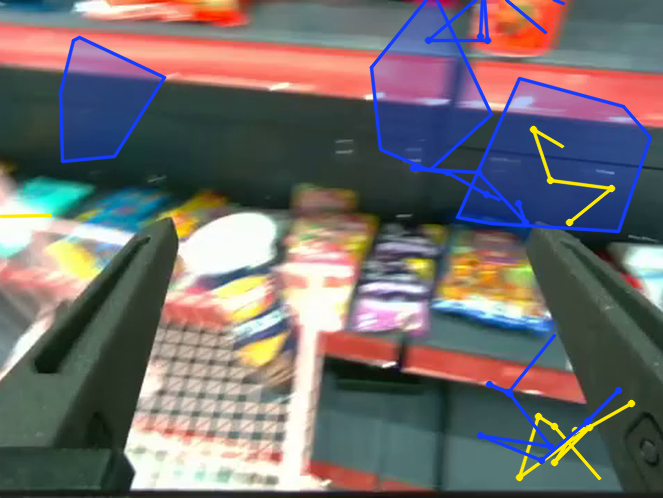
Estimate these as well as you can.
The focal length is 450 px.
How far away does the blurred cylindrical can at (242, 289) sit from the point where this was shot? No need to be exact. ~374 mm.
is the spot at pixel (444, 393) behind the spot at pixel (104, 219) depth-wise Yes.
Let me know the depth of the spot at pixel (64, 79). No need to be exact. ~816 mm.
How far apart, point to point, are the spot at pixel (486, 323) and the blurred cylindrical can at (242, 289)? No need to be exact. ~439 mm.
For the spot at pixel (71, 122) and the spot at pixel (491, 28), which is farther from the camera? The spot at pixel (71, 122).
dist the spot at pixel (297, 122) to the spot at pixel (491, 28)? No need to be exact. ~436 mm.
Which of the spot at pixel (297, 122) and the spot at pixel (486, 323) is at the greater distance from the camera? The spot at pixel (297, 122).
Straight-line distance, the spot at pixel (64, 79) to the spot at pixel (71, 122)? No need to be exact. ~92 mm.
